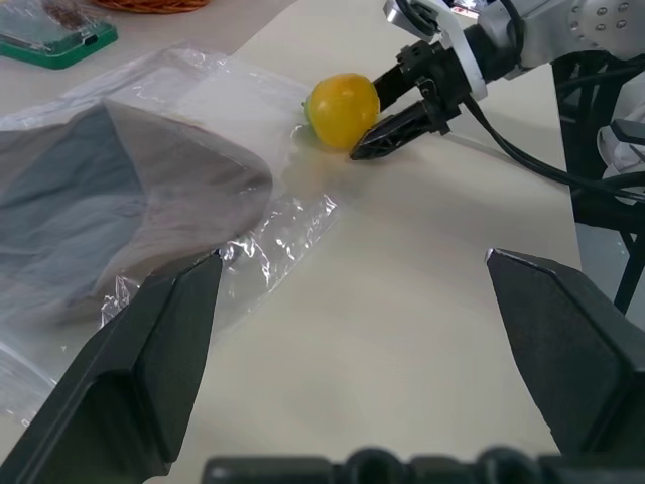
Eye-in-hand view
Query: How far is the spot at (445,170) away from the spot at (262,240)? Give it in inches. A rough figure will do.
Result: 7 in
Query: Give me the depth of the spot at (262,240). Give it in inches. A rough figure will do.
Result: 11 in
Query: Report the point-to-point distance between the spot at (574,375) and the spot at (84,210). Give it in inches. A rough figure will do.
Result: 10 in
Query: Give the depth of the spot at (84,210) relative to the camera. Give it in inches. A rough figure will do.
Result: 10 in
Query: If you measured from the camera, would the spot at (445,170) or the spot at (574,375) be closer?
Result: the spot at (574,375)
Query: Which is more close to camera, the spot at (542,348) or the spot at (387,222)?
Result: the spot at (542,348)
